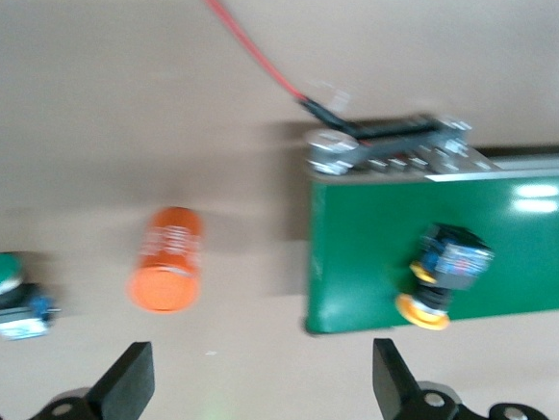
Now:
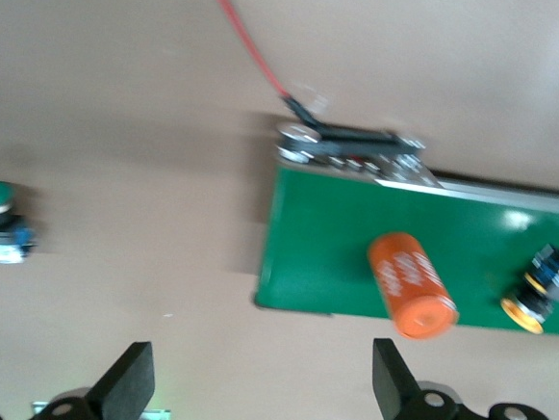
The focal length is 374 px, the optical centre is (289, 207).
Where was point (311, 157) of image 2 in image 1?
[349, 166]
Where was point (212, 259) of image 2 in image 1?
[248, 288]
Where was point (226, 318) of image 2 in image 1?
[273, 344]
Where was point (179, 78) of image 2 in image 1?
[179, 102]
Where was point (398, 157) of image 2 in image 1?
[441, 143]
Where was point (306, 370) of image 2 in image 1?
[364, 379]
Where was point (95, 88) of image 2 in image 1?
[87, 132]
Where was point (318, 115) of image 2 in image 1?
[342, 113]
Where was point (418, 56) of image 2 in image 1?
[445, 24]
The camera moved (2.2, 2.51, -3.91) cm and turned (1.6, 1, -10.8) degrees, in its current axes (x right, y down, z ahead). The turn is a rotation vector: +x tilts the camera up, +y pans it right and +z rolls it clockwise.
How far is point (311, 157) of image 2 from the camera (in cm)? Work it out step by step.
Same point in image 1: (349, 166)
Lens distortion: small
With the camera's turn undone = (349, 166) rotated by (-1.6, -1, 10.8) degrees = (348, 188)
Parallax in x = 348 - 311 = 37 px
Pixels from centre = 348 - 289 = 59 px
Depth = (focal length × move right - pixels from centre × move ahead) / parallax = (374 × 2.2 - 59 × (-3.91)) / 37 = (822.8 - (-230.69)) / 37 = 1053.49 / 37 = 28.5 cm
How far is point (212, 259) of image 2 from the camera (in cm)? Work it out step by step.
Same point in image 1: (248, 288)
Lens distortion: small
With the camera's turn undone = (248, 288) rotated by (-1.6, -1, 10.8) degrees = (226, 289)
Parallax in y = 289 - 259 = 30 px
Pixels from centre = 289 - 207 = 82 px
Depth = (focal length × move down - pixels from centre × move ahead) / parallax = (374 × 2.51 - 82 × (-3.91)) / 30 = (938.74 - (-320.62)) / 30 = 1259.36 / 30 = 42.0 cm
